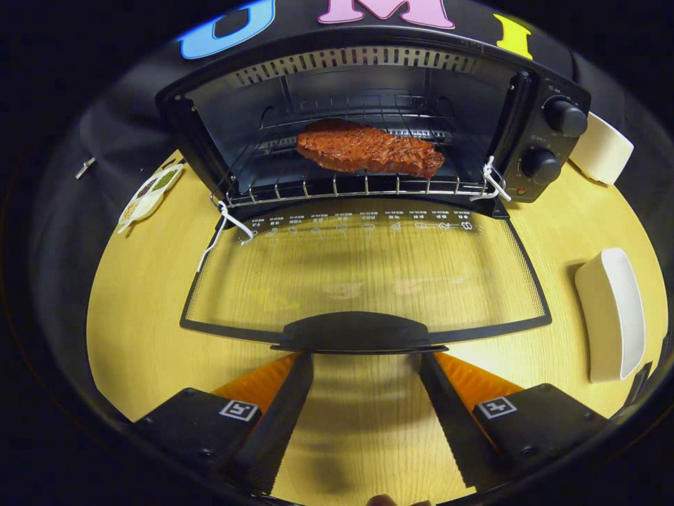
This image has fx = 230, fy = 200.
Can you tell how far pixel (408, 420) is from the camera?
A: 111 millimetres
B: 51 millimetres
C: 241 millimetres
A
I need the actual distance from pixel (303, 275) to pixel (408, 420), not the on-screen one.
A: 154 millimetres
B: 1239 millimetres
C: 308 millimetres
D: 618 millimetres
A
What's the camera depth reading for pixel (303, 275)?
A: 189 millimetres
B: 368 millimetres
A
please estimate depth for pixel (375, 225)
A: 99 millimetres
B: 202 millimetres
B
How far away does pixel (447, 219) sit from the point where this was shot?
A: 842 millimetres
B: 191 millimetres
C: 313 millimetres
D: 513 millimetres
B
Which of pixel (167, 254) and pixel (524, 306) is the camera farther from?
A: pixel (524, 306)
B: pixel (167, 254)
B
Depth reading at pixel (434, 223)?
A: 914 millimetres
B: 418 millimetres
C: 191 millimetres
C
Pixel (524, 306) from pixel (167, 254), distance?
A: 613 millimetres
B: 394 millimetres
B
